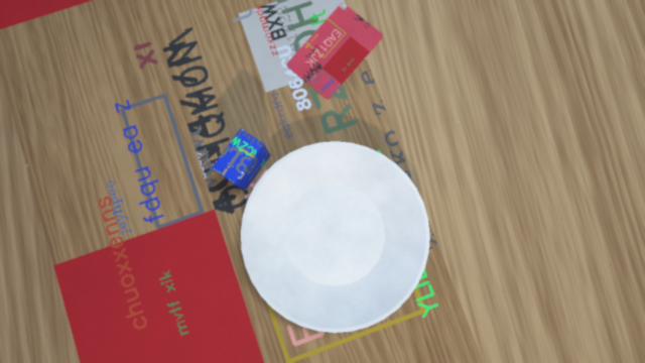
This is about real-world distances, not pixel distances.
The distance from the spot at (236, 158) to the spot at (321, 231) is 10.3 cm.
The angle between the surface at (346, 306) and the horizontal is 33 degrees.
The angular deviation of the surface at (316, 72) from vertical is 90 degrees.
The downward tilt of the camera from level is 83 degrees.
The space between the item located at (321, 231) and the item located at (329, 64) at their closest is 5.2 cm.
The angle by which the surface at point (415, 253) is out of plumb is 57 degrees.
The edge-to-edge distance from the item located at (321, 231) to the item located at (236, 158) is 0.9 cm.
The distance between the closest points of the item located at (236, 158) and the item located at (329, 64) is 7.5 cm.
